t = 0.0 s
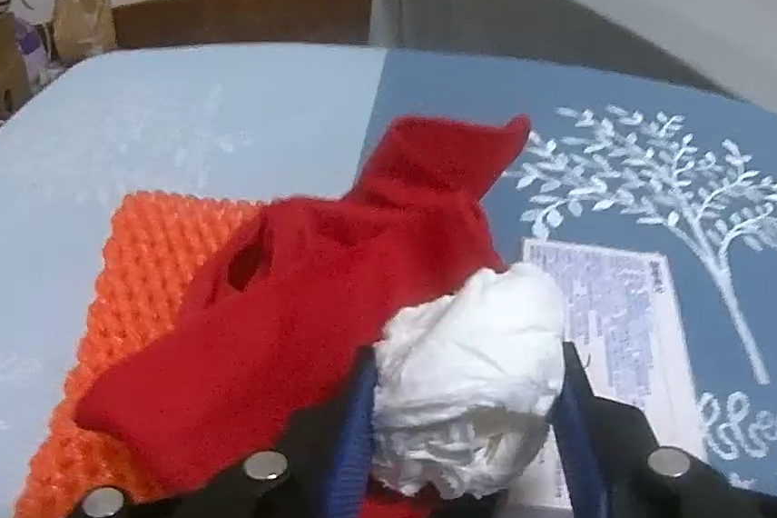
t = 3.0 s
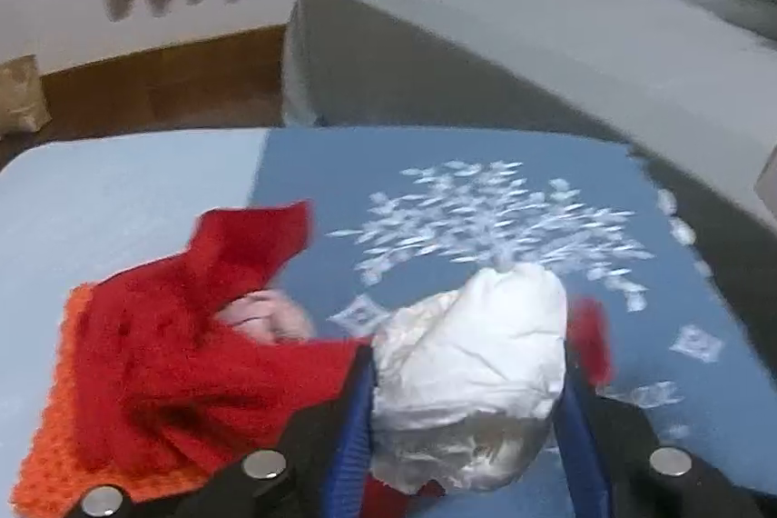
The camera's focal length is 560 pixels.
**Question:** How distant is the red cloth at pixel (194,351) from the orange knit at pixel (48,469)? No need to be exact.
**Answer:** approx. 9 centimeters

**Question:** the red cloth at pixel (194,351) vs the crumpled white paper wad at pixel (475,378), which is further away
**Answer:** the red cloth

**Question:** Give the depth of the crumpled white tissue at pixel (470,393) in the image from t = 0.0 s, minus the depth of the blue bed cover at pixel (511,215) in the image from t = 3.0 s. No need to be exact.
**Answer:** -30 centimeters

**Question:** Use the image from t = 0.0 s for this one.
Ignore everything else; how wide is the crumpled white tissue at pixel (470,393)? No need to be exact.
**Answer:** approx. 4 centimeters

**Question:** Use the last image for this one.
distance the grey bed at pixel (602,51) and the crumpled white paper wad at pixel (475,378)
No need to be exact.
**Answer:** approx. 95 centimeters

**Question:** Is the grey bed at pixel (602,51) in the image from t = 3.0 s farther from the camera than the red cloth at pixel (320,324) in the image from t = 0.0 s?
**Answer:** yes

